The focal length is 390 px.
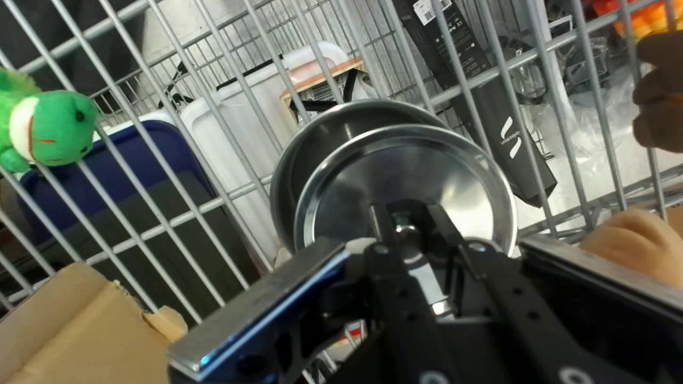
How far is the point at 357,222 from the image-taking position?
18.6cm

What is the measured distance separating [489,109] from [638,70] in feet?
1.540

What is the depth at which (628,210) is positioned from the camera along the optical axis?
0.199m

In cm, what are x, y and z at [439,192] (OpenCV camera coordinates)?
(4.5, 0.0, 18.2)

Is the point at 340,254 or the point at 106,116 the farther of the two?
the point at 106,116

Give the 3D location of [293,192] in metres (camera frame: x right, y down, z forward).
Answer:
(-0.025, 0.000, 0.203)

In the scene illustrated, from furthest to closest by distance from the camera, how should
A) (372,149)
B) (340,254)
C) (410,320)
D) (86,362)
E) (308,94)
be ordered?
(308,94), (86,362), (372,149), (340,254), (410,320)

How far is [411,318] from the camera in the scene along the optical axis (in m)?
0.086

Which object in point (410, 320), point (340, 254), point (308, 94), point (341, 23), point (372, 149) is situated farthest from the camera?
point (341, 23)

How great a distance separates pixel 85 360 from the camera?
223mm

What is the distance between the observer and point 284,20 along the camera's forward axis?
75.2 cm

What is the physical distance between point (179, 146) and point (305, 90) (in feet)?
0.731

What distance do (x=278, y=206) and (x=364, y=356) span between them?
0.125 m

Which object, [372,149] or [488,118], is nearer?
[372,149]

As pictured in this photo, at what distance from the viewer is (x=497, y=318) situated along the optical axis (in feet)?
0.302

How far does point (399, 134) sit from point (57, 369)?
0.217 m

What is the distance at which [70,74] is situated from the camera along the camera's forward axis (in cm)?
75.2

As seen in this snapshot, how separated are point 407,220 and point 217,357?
10.5 centimetres

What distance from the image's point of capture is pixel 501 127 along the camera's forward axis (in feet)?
2.177

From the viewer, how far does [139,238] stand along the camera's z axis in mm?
247

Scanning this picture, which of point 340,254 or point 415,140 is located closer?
point 340,254

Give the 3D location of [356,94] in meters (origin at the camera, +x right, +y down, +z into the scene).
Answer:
(0.022, -0.150, 0.596)

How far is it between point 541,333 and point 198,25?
89.3 cm
